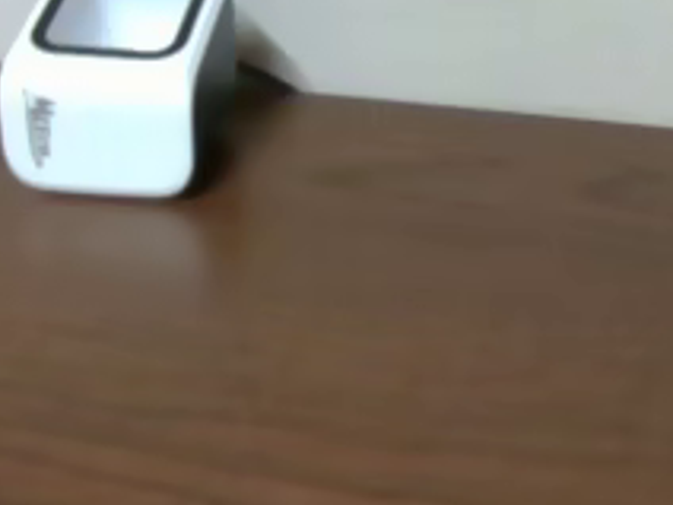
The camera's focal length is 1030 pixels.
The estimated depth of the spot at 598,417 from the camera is 0.363 metres.
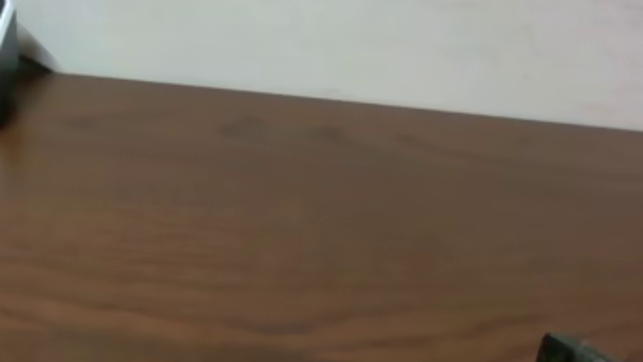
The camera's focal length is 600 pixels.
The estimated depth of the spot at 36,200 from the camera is 0.388 metres.
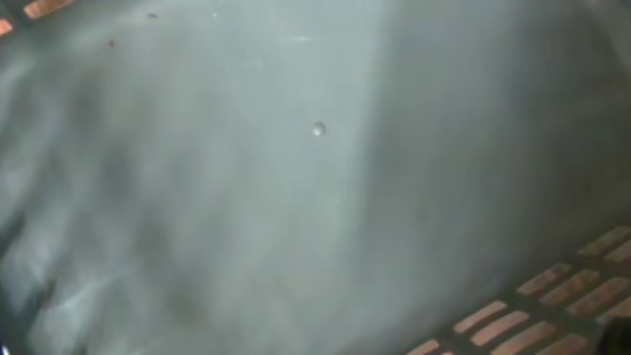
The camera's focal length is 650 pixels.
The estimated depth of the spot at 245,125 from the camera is 0.332 metres.
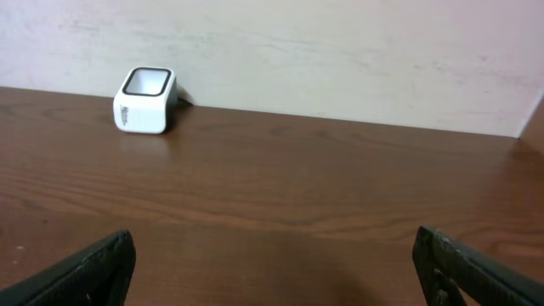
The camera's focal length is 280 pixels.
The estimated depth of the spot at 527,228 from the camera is 0.357 metres.
